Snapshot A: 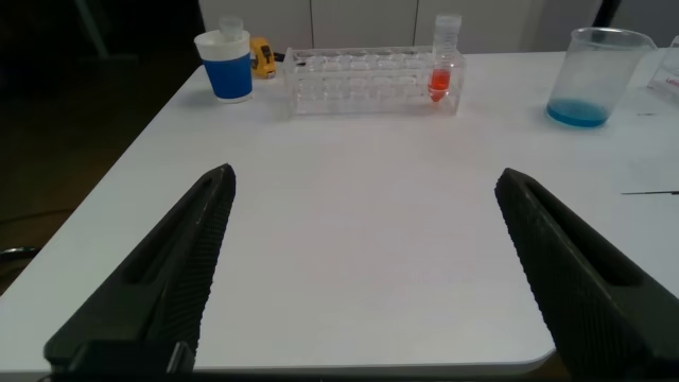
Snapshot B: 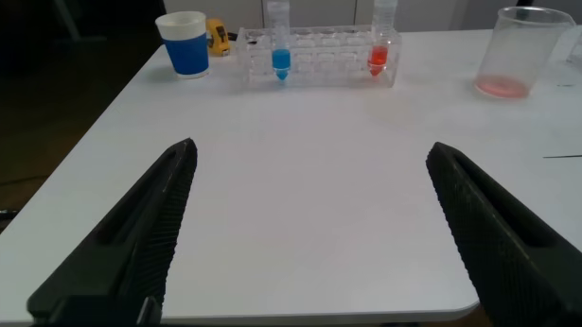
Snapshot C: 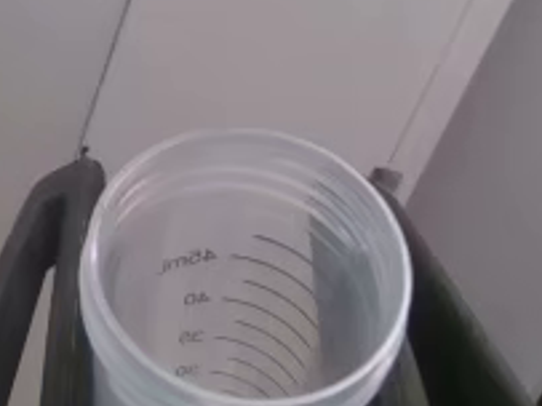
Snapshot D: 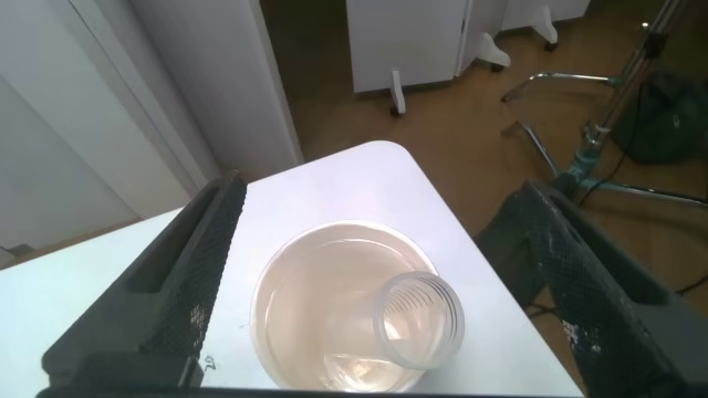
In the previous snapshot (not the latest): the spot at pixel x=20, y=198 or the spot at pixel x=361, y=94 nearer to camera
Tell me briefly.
The spot at pixel x=361, y=94 is closer.

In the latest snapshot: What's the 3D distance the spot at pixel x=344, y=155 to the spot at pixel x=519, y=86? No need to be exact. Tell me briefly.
Approximately 125 cm.

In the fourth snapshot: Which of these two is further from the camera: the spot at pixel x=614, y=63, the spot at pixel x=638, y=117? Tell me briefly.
The spot at pixel x=614, y=63, by depth.

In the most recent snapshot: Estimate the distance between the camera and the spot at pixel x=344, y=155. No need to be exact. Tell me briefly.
The camera is 31 cm from the spot at pixel x=344, y=155.

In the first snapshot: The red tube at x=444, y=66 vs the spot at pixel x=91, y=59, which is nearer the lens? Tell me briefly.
Looks like the red tube at x=444, y=66.

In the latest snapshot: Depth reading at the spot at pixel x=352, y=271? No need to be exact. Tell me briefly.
The depth is 15 cm.

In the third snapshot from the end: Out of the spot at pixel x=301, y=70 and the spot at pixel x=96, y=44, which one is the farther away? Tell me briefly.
The more distant is the spot at pixel x=96, y=44.

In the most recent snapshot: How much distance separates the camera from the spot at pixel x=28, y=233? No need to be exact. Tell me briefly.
About 100 cm from the camera.

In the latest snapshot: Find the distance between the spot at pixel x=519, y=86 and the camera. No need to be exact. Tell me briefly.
Its depth is about 132 cm.

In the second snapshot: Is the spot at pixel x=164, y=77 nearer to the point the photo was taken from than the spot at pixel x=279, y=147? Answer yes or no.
no

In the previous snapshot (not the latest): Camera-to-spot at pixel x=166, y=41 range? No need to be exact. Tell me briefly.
95 cm, roughly.

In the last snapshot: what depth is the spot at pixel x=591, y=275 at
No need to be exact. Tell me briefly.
Close to 8 cm.

